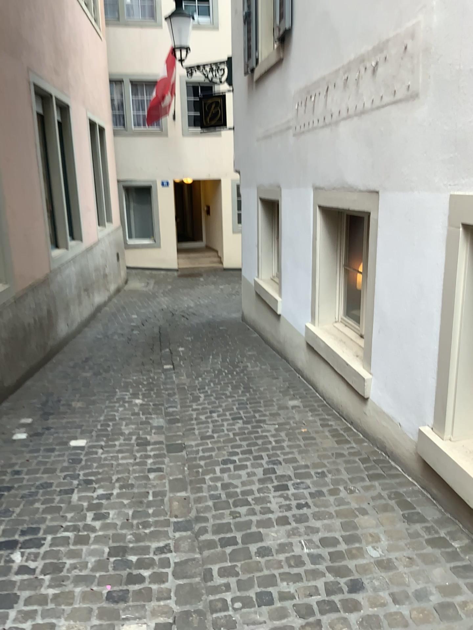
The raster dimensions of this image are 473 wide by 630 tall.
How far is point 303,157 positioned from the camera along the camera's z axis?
14.7 feet

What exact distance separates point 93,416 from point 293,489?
1872mm

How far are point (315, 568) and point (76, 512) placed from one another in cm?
124

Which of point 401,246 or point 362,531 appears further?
point 401,246

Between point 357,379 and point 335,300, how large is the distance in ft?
3.51

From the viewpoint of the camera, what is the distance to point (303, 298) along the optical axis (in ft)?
14.9

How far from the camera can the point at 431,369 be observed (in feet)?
8.46

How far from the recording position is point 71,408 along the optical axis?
13.7 ft

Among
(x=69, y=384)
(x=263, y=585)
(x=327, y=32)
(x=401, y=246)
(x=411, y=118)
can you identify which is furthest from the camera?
(x=69, y=384)

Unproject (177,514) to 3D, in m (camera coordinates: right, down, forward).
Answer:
(-0.29, 1.03, 2.63)

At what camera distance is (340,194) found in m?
4.13

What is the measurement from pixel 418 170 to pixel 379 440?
1638 mm

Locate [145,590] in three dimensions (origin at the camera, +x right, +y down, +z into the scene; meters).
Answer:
(-0.36, 1.13, 2.09)

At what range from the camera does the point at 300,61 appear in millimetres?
4469

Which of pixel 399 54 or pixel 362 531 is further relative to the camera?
pixel 399 54

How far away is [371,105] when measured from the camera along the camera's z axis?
310cm

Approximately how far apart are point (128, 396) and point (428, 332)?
107 inches

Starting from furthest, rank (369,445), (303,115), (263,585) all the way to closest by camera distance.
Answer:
(303,115) > (369,445) > (263,585)

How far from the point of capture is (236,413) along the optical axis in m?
3.98

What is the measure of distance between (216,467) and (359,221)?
243 centimetres

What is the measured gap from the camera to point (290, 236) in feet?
15.7

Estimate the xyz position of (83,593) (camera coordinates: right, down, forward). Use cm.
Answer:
(-60, 113, 207)

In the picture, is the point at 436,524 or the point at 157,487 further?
the point at 157,487
